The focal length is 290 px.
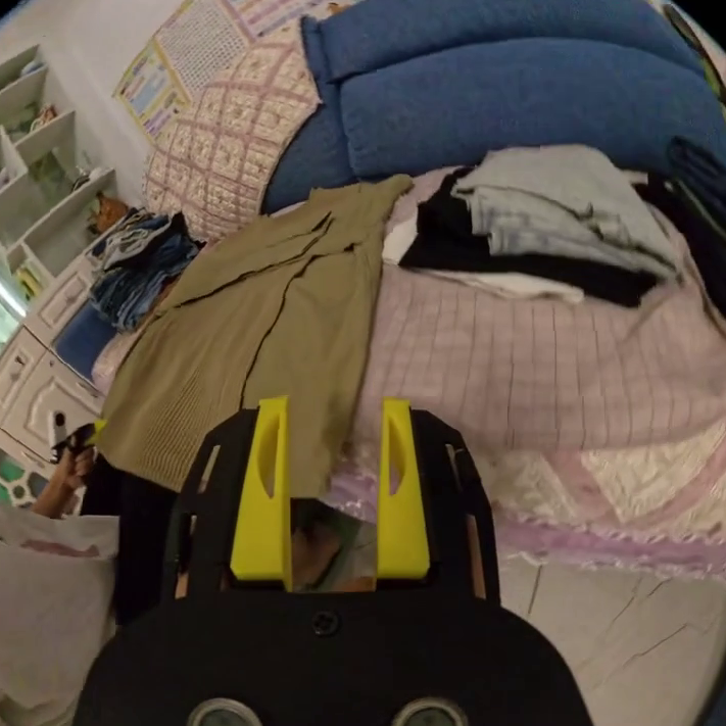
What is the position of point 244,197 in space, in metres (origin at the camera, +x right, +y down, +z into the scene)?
(-0.576, -0.852, 1.276)

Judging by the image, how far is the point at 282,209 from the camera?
1.306m

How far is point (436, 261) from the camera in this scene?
47.6cm

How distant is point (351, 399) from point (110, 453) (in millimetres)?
637

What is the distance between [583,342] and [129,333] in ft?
6.441

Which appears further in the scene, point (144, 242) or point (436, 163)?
point (144, 242)

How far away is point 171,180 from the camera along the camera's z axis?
4.659 feet

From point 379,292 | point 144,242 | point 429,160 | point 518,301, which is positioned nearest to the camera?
point 518,301

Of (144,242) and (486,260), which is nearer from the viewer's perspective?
(486,260)

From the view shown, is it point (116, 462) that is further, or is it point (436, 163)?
point (436, 163)

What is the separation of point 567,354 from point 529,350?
48 millimetres

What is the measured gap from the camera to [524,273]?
1.284 ft

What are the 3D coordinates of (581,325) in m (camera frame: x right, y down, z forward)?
(0.285, -0.059, 0.320)

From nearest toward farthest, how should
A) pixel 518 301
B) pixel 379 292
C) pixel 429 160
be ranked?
pixel 518 301, pixel 379 292, pixel 429 160

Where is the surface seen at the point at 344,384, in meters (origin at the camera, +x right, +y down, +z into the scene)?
(-0.027, 0.030, 0.416)

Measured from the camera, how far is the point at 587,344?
301 mm

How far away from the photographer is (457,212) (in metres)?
0.479

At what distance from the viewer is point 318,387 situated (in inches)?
16.99

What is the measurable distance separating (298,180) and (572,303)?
124.6cm

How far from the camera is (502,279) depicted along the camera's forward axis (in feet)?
1.317

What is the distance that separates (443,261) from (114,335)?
2.092 metres

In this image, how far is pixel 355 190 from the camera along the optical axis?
103.3 cm

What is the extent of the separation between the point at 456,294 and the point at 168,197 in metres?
2.019
